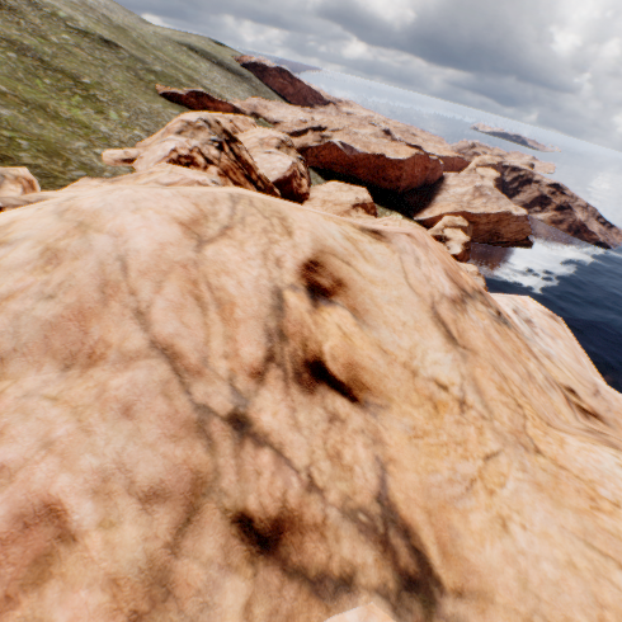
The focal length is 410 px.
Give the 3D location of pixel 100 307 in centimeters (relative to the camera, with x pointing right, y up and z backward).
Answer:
(-205, 4, -414)

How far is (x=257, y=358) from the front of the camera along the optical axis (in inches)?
175

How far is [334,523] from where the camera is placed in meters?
3.35

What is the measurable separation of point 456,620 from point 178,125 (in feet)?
160

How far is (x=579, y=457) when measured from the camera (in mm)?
5720

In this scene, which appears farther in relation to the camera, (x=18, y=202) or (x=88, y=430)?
(x=18, y=202)

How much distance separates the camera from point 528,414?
20.4 feet

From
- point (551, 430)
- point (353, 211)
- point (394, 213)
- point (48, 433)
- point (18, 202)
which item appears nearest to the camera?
point (48, 433)

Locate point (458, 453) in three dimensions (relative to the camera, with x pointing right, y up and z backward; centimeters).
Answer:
(177, -169, -474)

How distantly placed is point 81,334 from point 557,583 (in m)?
5.13

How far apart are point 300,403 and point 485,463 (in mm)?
2457

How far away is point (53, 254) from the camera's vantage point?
443cm

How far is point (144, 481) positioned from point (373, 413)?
2.47 metres

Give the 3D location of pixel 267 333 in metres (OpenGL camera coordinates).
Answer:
(-0.49, -0.25, -4.75)

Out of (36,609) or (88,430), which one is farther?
(88,430)

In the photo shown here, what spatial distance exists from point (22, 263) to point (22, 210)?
312 cm

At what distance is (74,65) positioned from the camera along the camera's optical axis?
5354 centimetres

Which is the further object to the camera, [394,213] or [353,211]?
[394,213]

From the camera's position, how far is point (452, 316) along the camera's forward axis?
705cm

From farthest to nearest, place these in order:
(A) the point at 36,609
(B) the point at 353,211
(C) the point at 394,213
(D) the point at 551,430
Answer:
(C) the point at 394,213 > (B) the point at 353,211 > (D) the point at 551,430 > (A) the point at 36,609

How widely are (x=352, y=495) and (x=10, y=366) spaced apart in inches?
126

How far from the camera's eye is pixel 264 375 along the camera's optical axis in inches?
171

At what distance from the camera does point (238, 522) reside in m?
3.14
